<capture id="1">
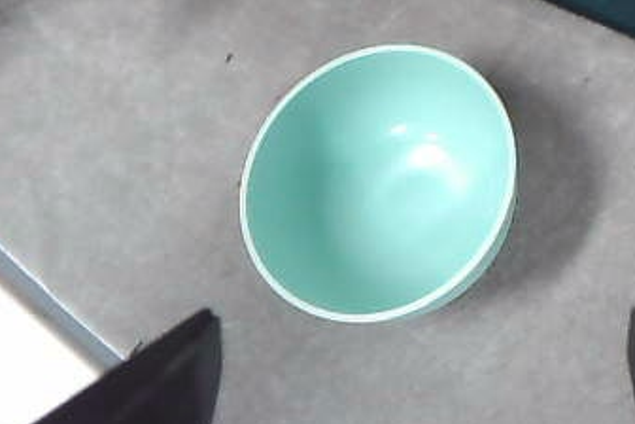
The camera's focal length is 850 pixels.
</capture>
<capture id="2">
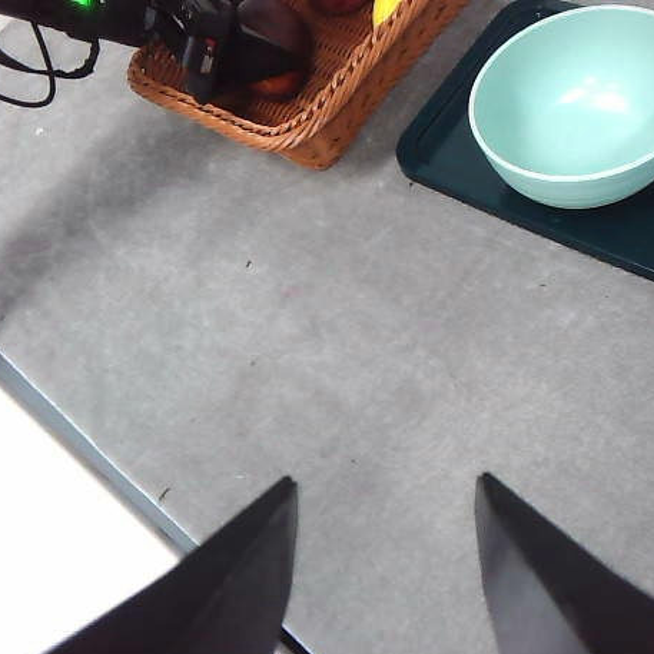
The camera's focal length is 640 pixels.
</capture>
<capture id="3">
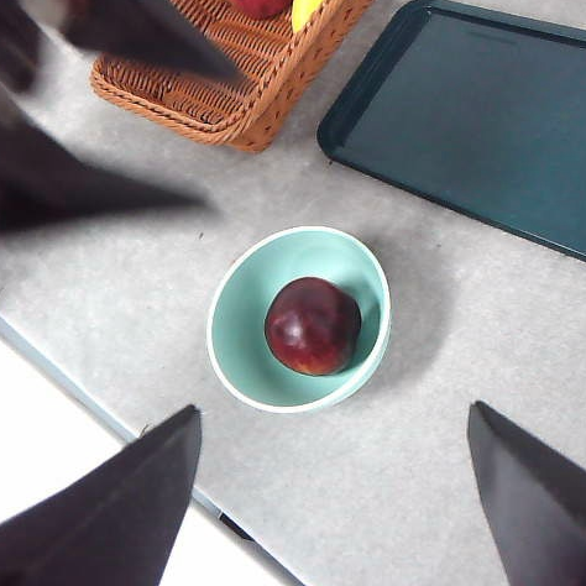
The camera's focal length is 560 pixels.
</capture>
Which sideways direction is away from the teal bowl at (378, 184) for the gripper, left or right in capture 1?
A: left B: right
B
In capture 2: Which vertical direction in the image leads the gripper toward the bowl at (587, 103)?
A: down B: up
B
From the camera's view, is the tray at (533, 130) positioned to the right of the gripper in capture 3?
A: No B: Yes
B
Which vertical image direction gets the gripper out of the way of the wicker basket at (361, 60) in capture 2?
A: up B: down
B
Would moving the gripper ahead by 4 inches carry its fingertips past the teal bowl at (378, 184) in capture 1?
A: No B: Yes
A
